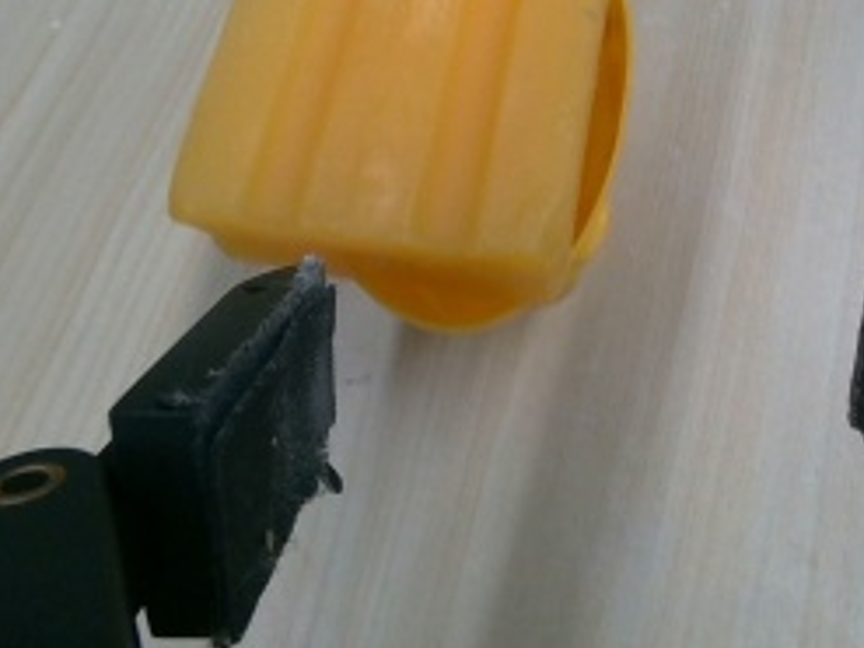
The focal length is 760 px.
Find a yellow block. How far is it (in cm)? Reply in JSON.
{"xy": [400, 141], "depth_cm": 13.2}
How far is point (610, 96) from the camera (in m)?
0.161
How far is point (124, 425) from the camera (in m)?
0.064
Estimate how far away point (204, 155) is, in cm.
13.5
